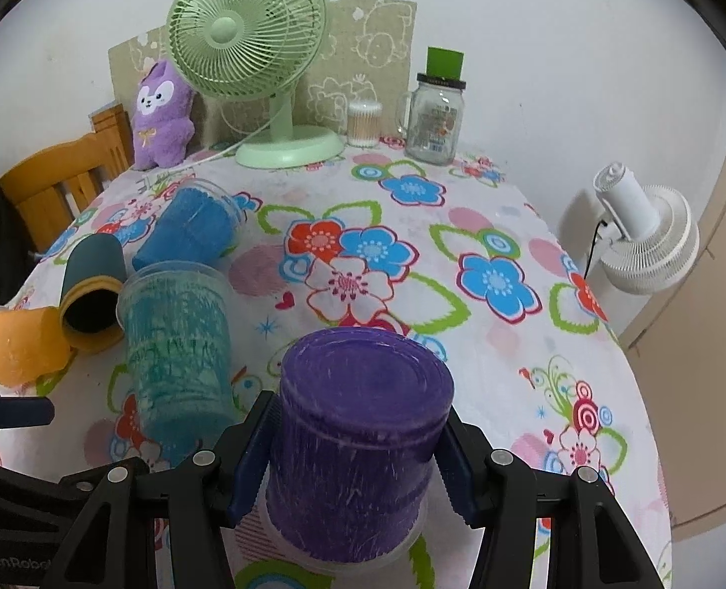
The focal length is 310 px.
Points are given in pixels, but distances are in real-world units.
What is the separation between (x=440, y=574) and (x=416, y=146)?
1.592 feet

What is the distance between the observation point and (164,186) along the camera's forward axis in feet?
1.23

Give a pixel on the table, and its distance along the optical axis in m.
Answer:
(505,358), 0.197 m

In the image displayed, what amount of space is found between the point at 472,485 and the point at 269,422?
65mm

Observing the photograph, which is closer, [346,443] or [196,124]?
[346,443]

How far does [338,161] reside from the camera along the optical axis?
1.371ft

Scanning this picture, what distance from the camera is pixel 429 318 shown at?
218 millimetres

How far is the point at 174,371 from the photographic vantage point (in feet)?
0.38

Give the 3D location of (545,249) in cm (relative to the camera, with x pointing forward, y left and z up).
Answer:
(30.1, -20.6, 5.4)

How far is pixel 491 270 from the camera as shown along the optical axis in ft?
0.87

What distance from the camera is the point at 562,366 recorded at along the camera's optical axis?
0.634 feet

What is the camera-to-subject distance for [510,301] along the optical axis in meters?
0.24

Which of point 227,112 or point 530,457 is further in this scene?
point 227,112

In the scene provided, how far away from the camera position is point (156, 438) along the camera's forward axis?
0.388 ft

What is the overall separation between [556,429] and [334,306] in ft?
0.59

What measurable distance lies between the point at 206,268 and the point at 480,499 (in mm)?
167

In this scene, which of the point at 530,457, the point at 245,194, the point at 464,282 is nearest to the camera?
the point at 530,457

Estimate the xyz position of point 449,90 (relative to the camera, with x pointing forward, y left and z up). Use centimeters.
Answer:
(34.9, -12.2, 28.9)

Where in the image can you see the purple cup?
[362, 428]
